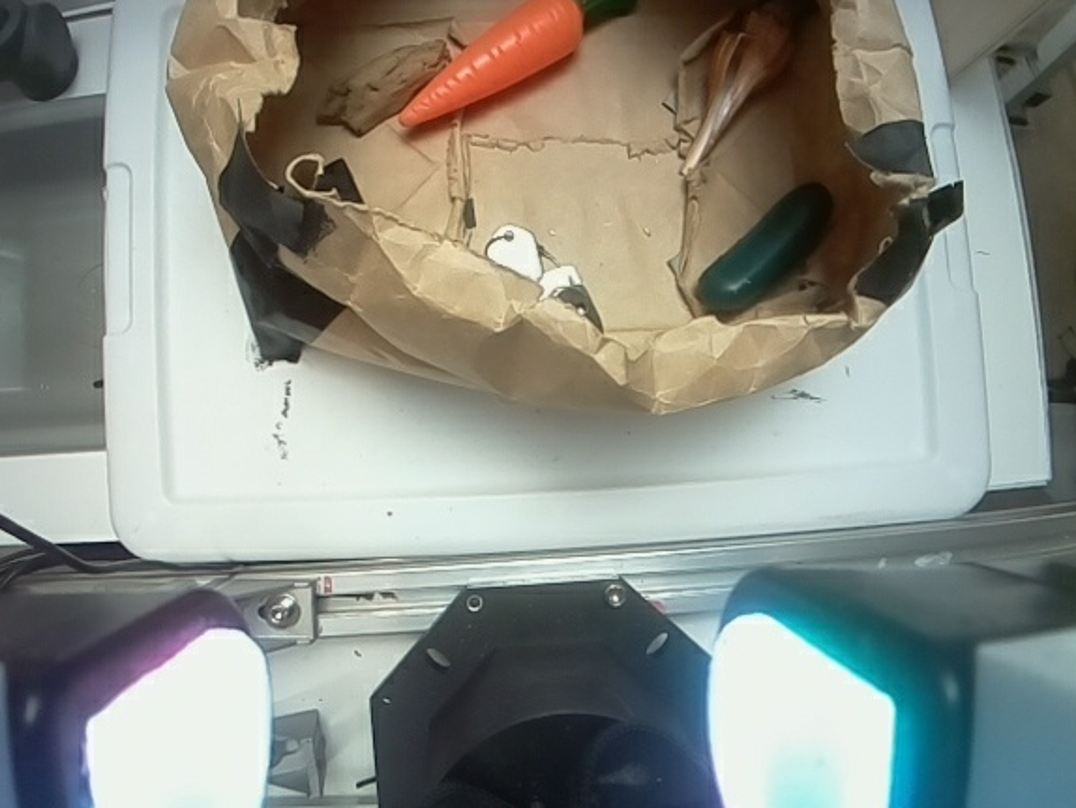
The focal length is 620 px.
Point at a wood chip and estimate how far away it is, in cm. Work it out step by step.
Pixel: (385, 77)
Opposite edges: (323, 124), (453, 42)
Size in pixels = √((453 − 323)² + (124 − 42)²) = 154 px
Real size ≈ 7.5 cm
Depth = focal length × real size / size in pixels = 620 × 7.5 / 154 = 30.2 cm
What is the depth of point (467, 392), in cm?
28.5
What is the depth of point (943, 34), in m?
0.28
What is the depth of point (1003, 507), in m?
0.27
